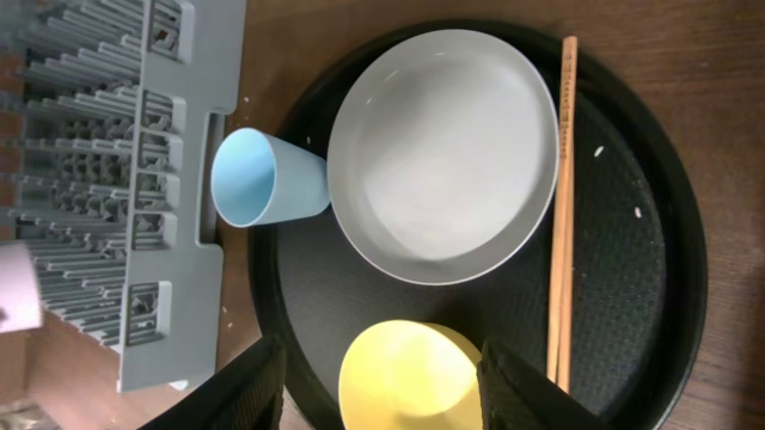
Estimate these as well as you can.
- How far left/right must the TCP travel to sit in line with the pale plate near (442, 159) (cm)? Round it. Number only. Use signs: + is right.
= 5
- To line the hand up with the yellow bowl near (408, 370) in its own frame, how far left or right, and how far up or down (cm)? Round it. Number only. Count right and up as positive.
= 2, -17
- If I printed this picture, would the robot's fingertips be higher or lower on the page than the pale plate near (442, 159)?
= Lower
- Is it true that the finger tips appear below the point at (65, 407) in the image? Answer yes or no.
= No
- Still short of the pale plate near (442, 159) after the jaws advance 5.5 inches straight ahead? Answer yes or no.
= Yes
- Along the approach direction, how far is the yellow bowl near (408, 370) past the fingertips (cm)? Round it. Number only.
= 15
